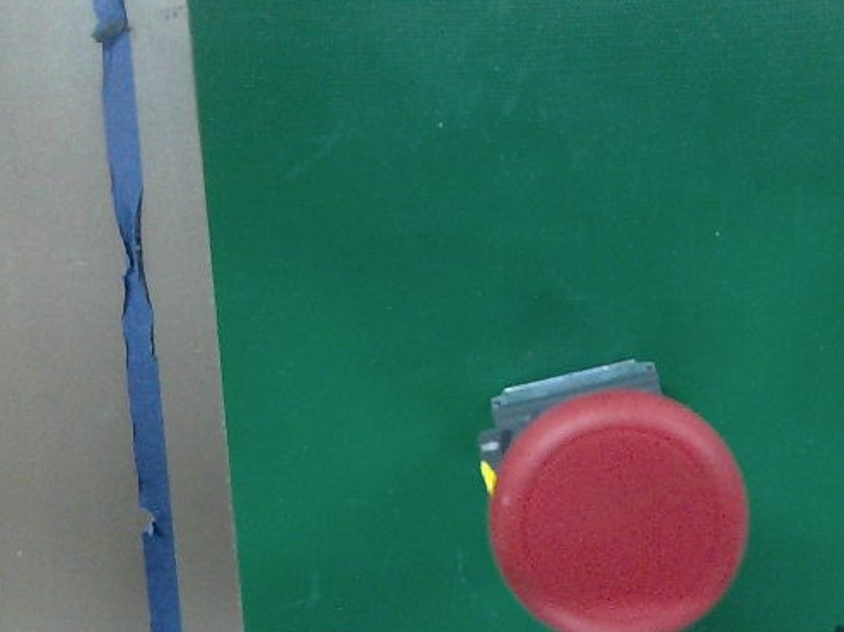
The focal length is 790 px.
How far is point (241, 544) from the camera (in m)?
0.18
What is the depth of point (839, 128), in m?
0.18
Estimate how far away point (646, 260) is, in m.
0.18
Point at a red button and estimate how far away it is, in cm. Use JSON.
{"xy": [617, 504], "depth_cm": 14.1}
